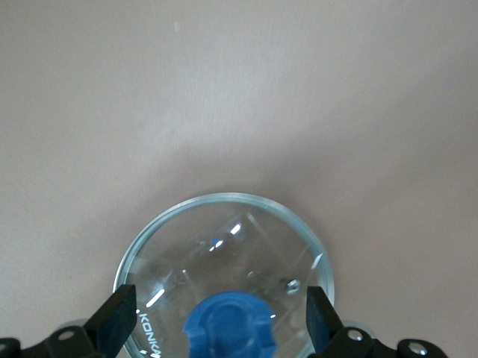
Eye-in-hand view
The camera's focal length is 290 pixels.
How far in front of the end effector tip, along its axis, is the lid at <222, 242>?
About 0.059 m, forward only.
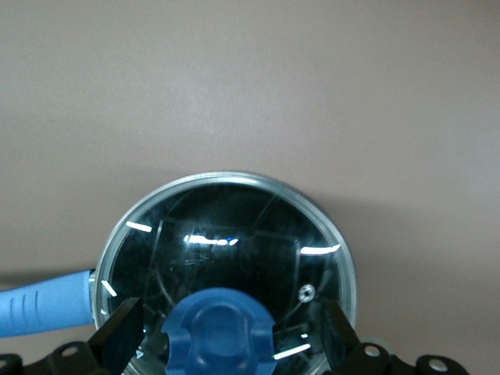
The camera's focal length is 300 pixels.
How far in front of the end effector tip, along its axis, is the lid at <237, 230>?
About 0.058 m, forward only.
